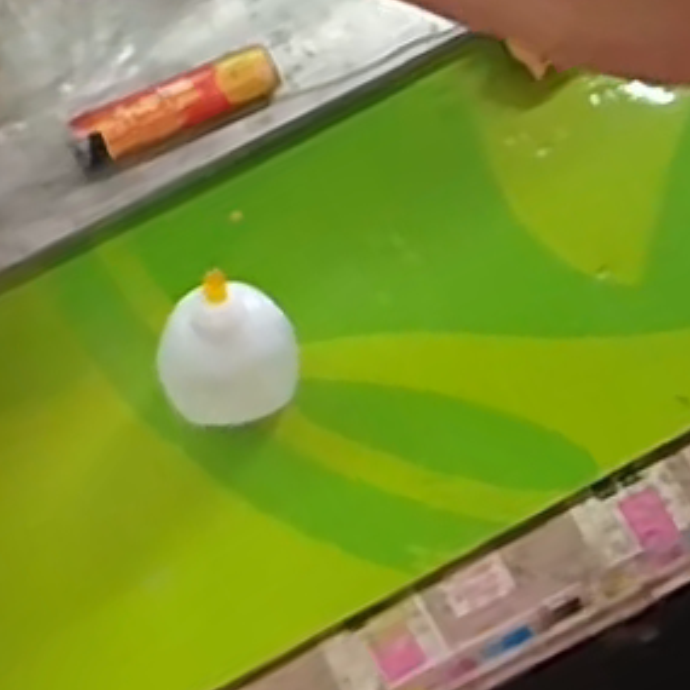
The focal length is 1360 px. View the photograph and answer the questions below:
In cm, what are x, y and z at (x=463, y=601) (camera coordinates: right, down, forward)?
(3.9, 8.5, 46.4)

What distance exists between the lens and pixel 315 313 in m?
0.491

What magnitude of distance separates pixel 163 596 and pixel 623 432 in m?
0.164

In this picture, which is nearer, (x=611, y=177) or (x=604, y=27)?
(x=604, y=27)

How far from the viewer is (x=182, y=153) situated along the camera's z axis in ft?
1.635

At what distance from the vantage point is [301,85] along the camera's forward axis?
19.87 inches

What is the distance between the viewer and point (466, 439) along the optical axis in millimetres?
473

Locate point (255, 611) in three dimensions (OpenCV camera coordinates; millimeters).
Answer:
(-30, 88, 457)

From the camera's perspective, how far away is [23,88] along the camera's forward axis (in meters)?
0.492

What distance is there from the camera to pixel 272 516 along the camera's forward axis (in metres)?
0.462

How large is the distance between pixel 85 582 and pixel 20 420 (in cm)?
6.3

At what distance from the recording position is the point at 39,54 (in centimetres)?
48.9

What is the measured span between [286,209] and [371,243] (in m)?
0.033

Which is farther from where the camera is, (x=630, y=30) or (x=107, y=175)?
(x=107, y=175)

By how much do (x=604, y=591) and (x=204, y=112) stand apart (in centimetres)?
21.7

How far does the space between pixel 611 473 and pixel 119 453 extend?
0.167m

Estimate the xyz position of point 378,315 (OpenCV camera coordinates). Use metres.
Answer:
(0.012, -0.010, 0.491)

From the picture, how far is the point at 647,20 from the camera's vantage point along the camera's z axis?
10.25 inches

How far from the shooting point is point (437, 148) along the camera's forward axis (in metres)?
0.505

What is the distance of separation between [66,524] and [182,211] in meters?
0.120
